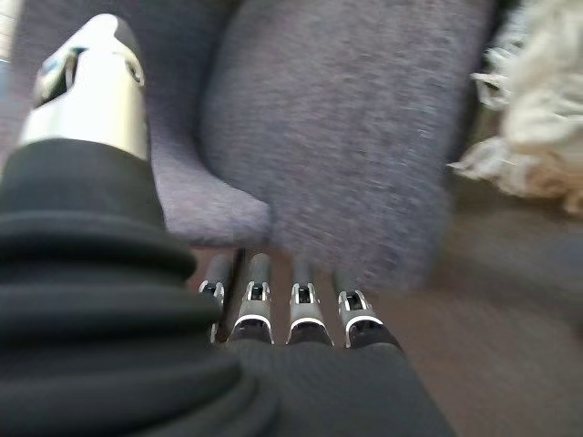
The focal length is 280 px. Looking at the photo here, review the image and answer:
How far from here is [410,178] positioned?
0.32 m

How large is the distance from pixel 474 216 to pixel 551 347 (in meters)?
0.25

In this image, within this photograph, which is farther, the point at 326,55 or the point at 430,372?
the point at 430,372

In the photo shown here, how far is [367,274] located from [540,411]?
1.523 ft

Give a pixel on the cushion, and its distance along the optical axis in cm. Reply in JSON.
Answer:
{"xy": [533, 136], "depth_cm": 27.2}

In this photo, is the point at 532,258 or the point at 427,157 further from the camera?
the point at 532,258

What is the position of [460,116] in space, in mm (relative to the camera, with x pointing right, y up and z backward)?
(214, 95, -326)

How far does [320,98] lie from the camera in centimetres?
42.2

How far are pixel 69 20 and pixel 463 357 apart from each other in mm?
1069

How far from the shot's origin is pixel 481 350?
1.843 ft

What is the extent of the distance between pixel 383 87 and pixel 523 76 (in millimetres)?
130

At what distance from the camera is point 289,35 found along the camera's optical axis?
50.3 centimetres

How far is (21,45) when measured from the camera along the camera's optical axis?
0.60m

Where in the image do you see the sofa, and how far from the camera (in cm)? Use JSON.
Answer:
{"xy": [337, 118], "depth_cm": 39.4}

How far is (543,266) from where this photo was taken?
0.52 meters

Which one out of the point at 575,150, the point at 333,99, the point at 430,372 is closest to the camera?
the point at 575,150

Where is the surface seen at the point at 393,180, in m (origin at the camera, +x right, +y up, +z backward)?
(0.143, 0.023, -0.331)

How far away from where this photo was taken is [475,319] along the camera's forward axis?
0.58m

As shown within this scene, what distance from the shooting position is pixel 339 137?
0.39m
